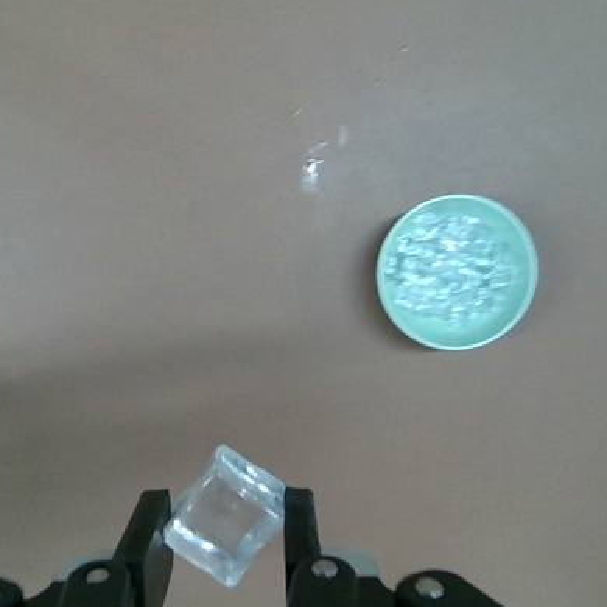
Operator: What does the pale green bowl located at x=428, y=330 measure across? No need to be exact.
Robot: 14 cm
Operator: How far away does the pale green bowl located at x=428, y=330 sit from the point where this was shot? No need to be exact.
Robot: 55 cm
